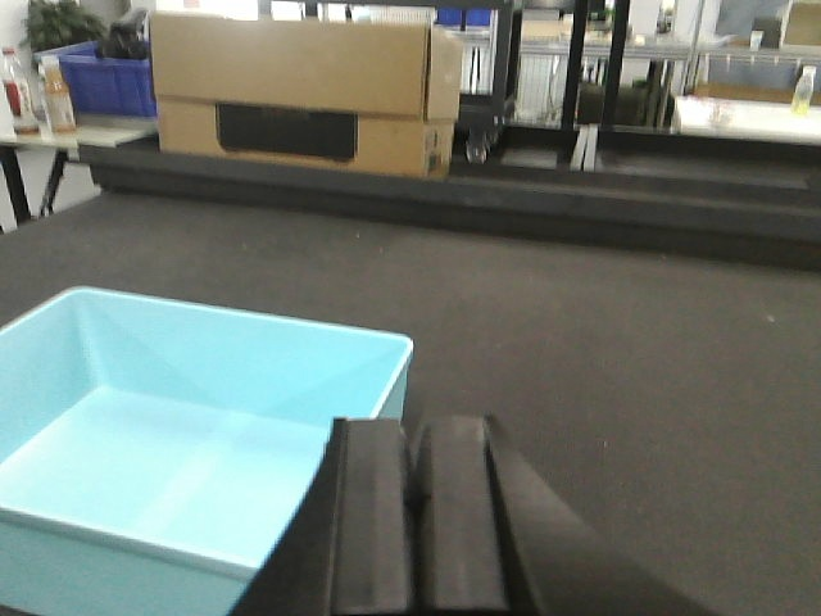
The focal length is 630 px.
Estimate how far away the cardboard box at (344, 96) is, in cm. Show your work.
Physical span ≈ 52.1 cm
Edges: (155, 88), (459, 102)
Span in pixels = √((459 - 155)² + (102 - 88)²) = 304 px
Distance = focal length · physical span / span in pixels = 630 · 52.1 / 304 = 108.0 cm
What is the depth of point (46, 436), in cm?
54.8
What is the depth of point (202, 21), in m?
1.011
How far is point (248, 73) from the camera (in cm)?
102.5
